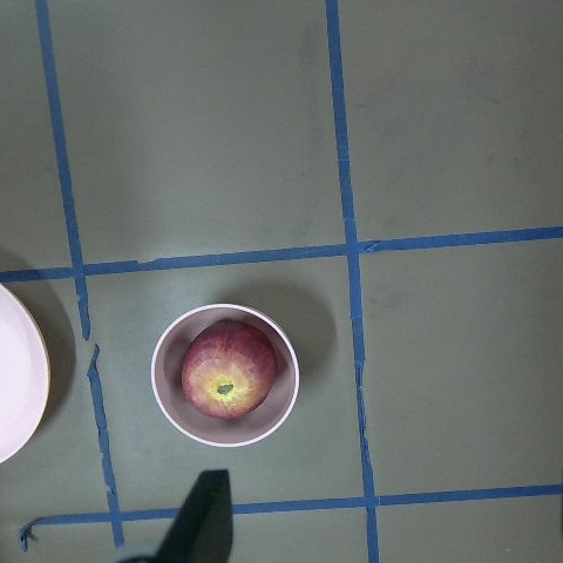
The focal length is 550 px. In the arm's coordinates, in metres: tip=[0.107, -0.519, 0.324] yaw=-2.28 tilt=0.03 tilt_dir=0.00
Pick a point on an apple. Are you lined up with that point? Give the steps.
Apple: at (229, 372)
Where the gripper would land: (376, 317)
Offset right in the image ≈ -0.117 m
Offset up in the image ≈ -0.033 m
Image right, in the arm's axes = (cos(yaw), sin(yaw)) = (cos(-2.28), sin(-2.28)) = (-0.651, -0.759)
Image up, in the arm's axes = (-sin(yaw), cos(yaw)) = (0.759, -0.651)
Move = offset right × image right + offset up × image up = -0.117 × (-0.651, -0.759) + (-0.033) × (0.759, -0.651) = (0.051, 0.110) m
Target = tip + move = (0.107, -0.519) + (0.051, 0.110) = (0.158, -0.409) m
Distance to move = √(0.051² + 0.110²) = 0.121 m
Lined up (within 0.02 m)? 0.121 ≥ 0.02, so no
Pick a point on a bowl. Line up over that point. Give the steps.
Bowl: at (222, 433)
Where the gripper would land: (376, 317)
Offset right in the image ≈ -0.132 m
Offset up in the image ≈ -0.092 m
Image right, in the arm's axes = (cos(yaw), sin(yaw)) = (cos(-2.28), sin(-2.28)) = (-0.651, -0.759)
Image up, in the arm's axes = (-sin(yaw), cos(yaw)) = (0.759, -0.651)
Move = offset right × image right + offset up × image up = -0.132 × (-0.651, -0.759) + (-0.092) × (0.759, -0.651) = (0.016, 0.160) m
Target = tip + move = (0.107, -0.519) + (0.016, 0.160) = (0.123, -0.359) m
Distance to move = √(0.016² + 0.160²) = 0.161 m
Already lined up (within 0.02 m)? 0.161 ≥ 0.02, so no
